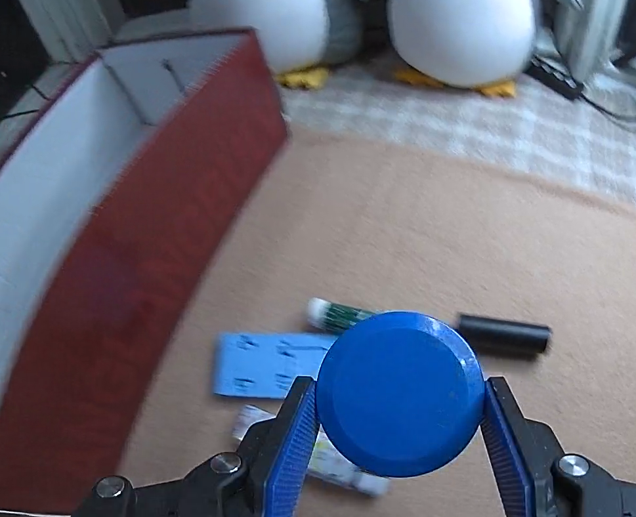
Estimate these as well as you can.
The round blue disc at (400, 393) lies at a distance from the box at (133, 252) of about 0.159 m.
Along the camera's viewing axis, the light blue card at (258, 363) is 0.218 m out.
The scene depth at the black cylinder at (505, 335) is 0.188 m.
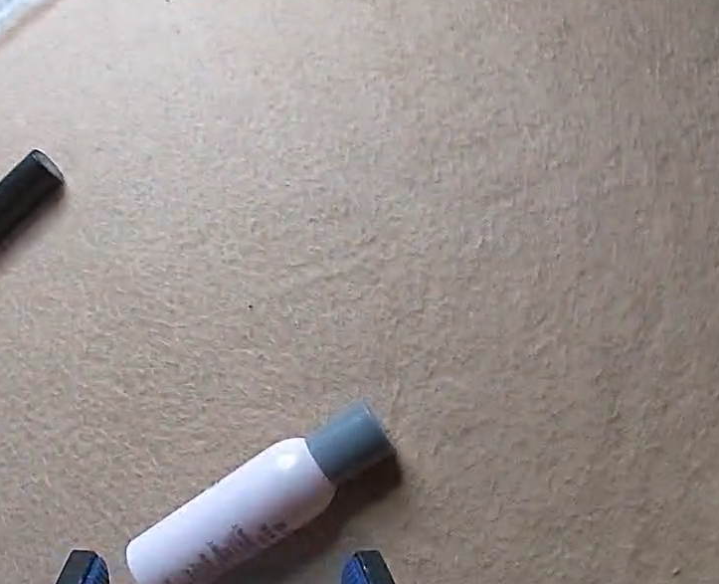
The surface at (683, 108) lies at a distance from the black cylinder at (3, 209) of about 0.228 m.
Along the camera's viewing axis, the surface at (85, 75) is 0.225 m out.
The scene depth at the black cylinder at (3, 209) is 0.195 m.
